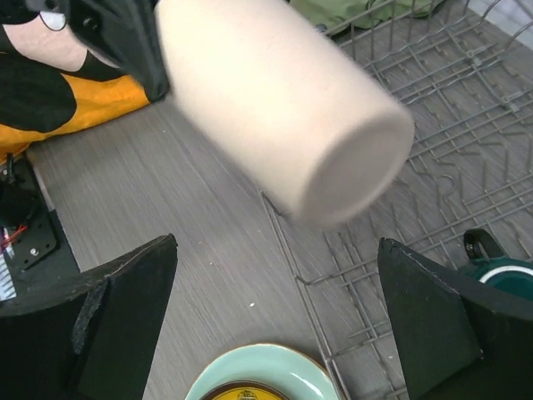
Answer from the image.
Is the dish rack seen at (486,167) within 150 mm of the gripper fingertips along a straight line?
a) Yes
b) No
b) No

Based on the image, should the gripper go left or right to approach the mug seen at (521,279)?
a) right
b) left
a) right

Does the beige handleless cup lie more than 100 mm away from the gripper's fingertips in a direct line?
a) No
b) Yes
a) No

